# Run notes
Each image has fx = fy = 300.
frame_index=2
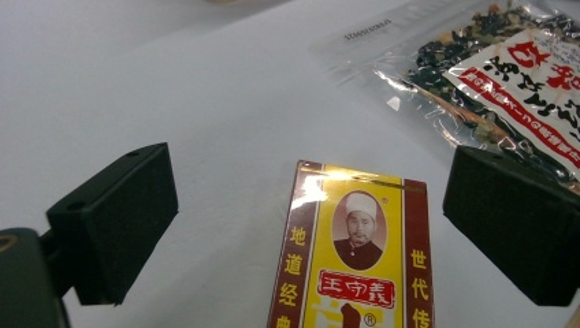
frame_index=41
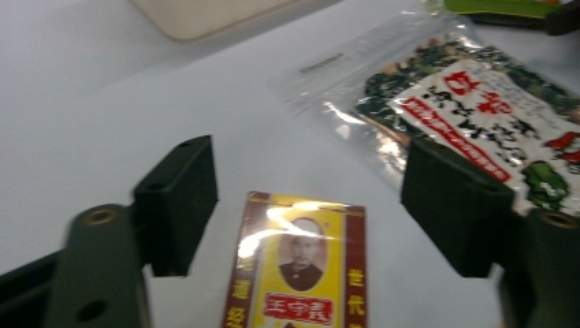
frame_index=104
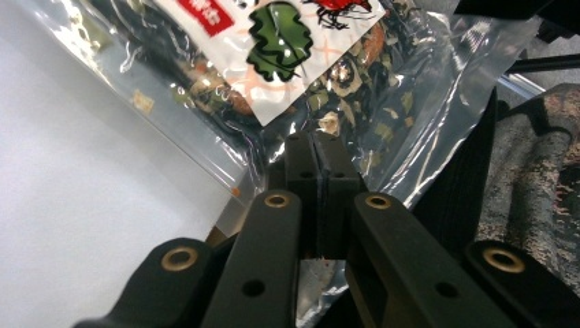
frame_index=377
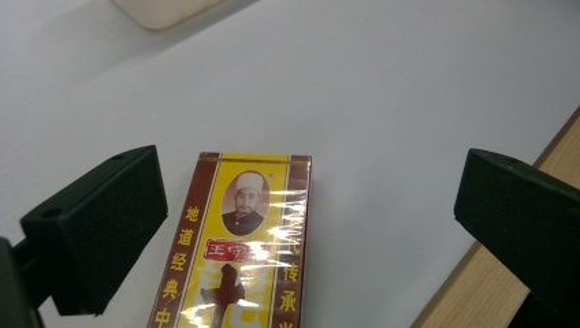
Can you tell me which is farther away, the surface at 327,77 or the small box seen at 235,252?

The surface at 327,77

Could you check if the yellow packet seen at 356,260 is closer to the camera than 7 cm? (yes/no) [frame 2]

No

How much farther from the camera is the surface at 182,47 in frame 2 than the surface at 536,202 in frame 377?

13.8 cm

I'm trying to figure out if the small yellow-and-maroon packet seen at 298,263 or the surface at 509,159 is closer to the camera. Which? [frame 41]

The small yellow-and-maroon packet seen at 298,263

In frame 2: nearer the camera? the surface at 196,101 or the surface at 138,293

The surface at 138,293

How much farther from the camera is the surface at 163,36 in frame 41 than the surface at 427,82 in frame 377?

4.8 cm

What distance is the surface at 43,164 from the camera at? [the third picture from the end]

Approx. 17.4 cm

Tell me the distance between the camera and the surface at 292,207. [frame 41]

Approx. 14.3 cm

